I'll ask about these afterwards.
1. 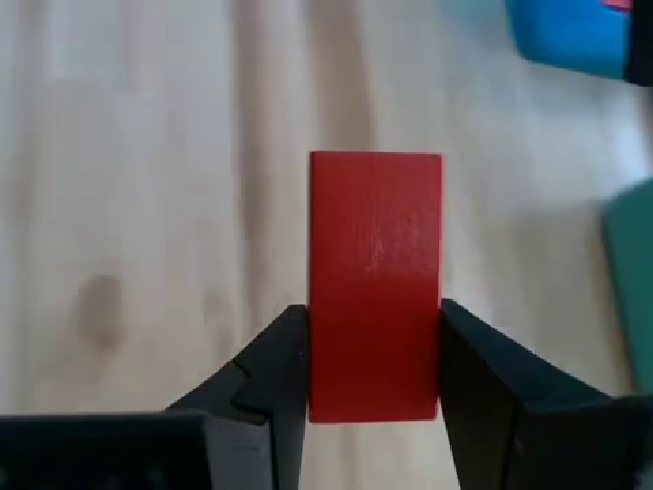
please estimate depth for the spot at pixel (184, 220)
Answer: approximately 8.5 inches
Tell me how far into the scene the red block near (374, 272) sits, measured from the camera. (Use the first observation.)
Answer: approximately 3.7 inches
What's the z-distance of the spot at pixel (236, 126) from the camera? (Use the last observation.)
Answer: approximately 9.3 inches
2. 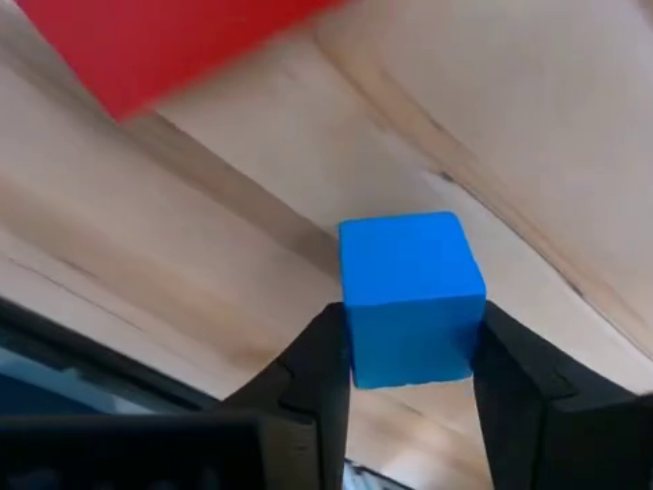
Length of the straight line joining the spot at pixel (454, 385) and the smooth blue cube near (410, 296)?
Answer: approximately 3.7 inches
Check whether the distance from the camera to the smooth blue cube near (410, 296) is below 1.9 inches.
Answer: no
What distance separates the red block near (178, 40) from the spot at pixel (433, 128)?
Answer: approximately 2.3 inches
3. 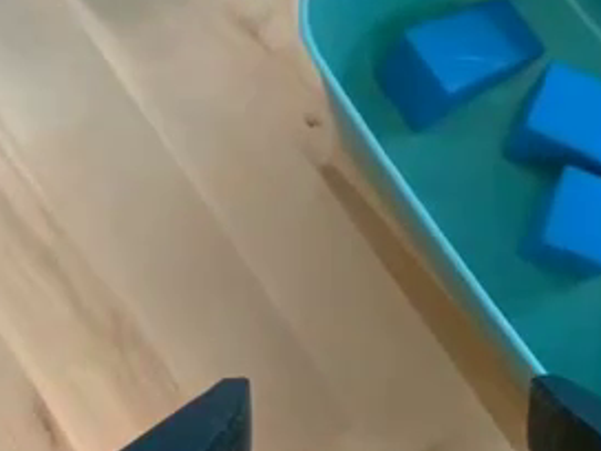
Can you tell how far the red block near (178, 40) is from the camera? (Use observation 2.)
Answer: approximately 3.4 inches
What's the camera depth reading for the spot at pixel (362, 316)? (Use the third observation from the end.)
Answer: approximately 3.7 inches
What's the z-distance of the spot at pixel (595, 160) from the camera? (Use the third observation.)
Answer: approximately 10.0 inches
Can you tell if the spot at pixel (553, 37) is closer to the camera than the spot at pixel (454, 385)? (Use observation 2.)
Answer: yes
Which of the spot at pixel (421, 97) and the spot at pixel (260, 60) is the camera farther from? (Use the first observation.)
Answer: the spot at pixel (421, 97)
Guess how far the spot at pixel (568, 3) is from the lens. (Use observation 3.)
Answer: approximately 11.8 inches
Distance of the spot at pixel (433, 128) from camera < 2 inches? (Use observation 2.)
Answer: no
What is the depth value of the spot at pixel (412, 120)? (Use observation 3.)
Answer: approximately 11.4 inches
